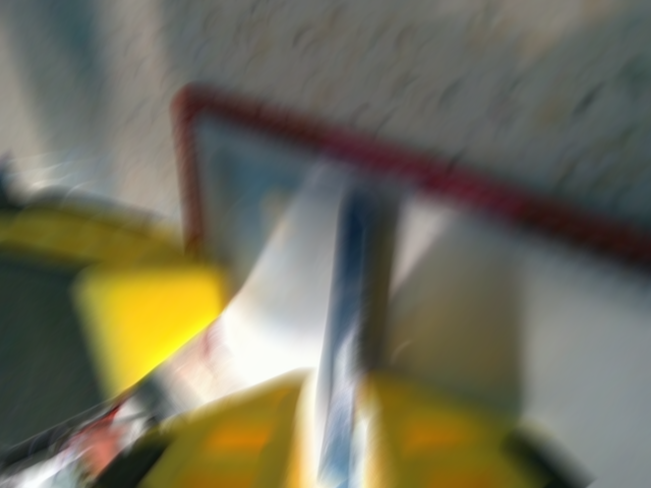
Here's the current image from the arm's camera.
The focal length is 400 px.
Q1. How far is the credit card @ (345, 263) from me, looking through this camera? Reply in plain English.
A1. Its depth is about 82 mm.

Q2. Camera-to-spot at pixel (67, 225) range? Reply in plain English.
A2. The depth is 118 mm.

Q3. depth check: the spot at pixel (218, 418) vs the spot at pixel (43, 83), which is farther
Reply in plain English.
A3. It would be the spot at pixel (43, 83).

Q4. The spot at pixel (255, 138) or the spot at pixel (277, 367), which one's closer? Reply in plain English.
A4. That's the spot at pixel (255, 138).

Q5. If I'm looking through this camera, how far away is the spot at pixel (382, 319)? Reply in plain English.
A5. 84 mm, roughly.

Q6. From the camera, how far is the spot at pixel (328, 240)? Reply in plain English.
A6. Approximately 85 mm.

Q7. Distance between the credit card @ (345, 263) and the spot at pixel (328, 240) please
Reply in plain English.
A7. approx 7 mm

